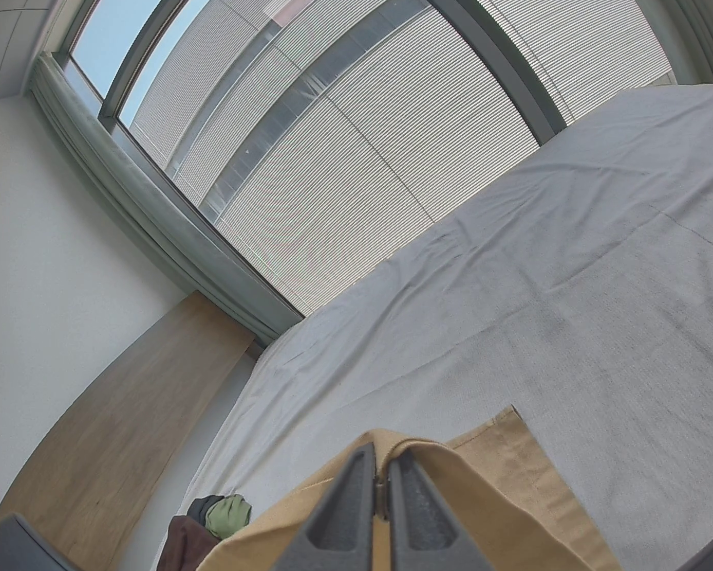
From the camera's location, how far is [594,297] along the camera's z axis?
23.0 cm

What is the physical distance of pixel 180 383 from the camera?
915mm

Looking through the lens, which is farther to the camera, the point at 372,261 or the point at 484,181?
the point at 372,261

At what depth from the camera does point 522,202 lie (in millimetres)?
530

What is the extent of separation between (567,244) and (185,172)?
151.6 centimetres

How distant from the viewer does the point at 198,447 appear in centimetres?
80.3

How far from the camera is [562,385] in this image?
7.66 inches

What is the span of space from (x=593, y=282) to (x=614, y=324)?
7.4 centimetres

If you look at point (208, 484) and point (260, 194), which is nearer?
point (208, 484)

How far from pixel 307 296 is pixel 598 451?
1.216 metres

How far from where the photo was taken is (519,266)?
1.247 ft

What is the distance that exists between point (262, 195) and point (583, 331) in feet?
3.872

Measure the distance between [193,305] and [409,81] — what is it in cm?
132.6

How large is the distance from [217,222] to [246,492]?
1.148m

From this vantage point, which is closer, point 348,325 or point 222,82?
point 348,325

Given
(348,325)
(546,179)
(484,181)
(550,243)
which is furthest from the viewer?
(484,181)

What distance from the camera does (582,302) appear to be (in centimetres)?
23.9

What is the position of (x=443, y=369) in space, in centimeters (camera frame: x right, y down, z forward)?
(11.8, 11.4, 33.7)

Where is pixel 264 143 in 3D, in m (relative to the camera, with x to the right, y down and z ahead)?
(-0.391, -0.596, 1.025)

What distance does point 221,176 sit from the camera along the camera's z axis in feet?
3.681

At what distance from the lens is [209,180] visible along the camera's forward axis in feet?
3.751

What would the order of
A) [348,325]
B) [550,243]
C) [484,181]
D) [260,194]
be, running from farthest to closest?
[260,194] → [484,181] → [348,325] → [550,243]

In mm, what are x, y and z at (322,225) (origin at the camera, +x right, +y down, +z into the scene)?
(-145, -252, 1112)
